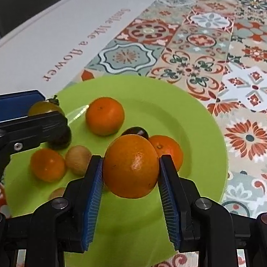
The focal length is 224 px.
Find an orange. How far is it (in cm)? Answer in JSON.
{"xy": [131, 167], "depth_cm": 10.4}
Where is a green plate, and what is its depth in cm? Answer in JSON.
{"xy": [200, 113], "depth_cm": 22.6}
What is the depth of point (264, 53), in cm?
32.9
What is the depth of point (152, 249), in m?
0.140
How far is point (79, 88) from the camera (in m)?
0.272
